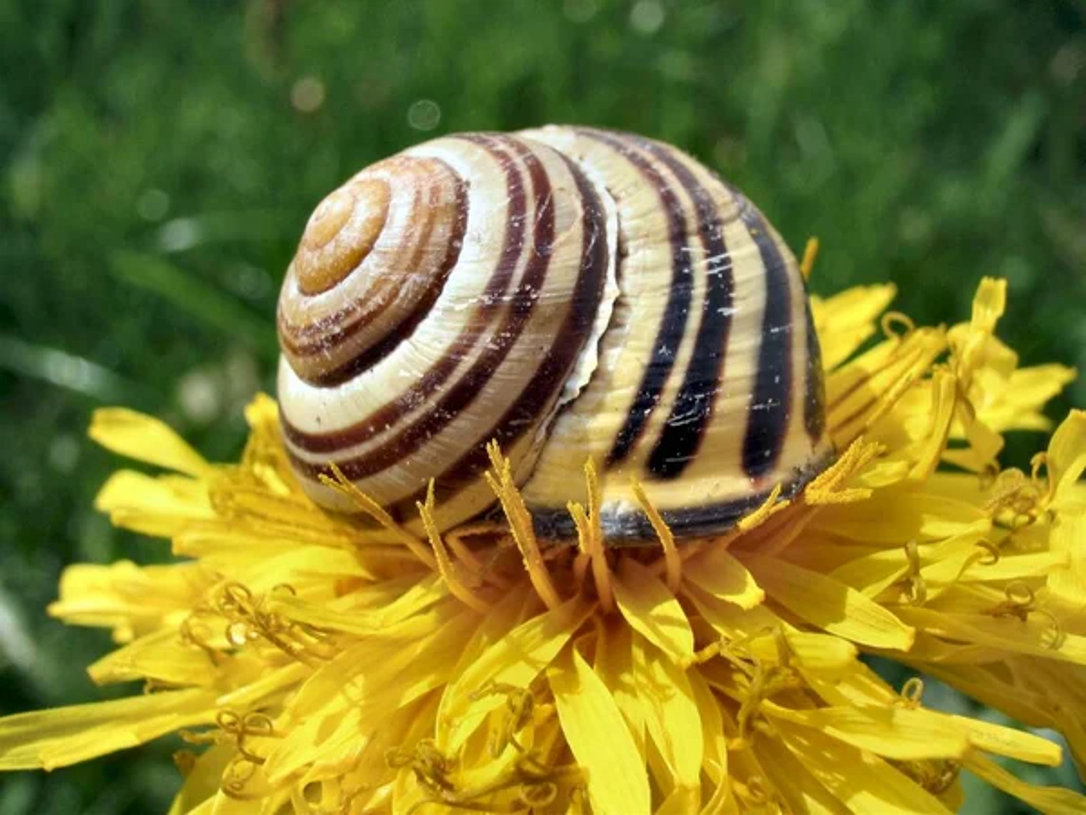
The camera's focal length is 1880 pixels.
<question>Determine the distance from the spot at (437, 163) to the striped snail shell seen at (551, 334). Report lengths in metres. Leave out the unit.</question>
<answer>0.009</answer>
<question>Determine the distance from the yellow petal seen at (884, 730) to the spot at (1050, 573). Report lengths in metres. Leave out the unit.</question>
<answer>0.010</answer>
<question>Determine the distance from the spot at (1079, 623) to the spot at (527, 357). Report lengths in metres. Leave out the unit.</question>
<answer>0.024</answer>
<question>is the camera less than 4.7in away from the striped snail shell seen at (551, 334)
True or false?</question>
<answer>True</answer>
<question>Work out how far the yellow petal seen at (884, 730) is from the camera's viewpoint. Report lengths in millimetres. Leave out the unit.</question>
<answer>68</answer>
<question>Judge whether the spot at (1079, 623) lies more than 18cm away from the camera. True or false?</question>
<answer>False</answer>
